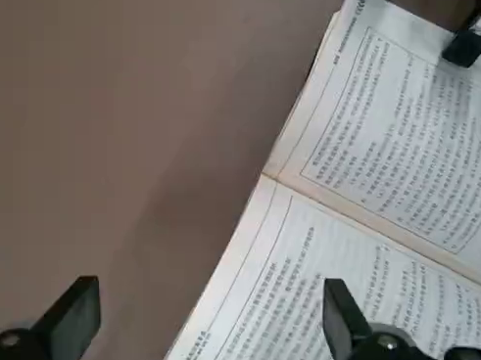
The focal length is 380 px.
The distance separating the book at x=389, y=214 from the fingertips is 0.148 metres.
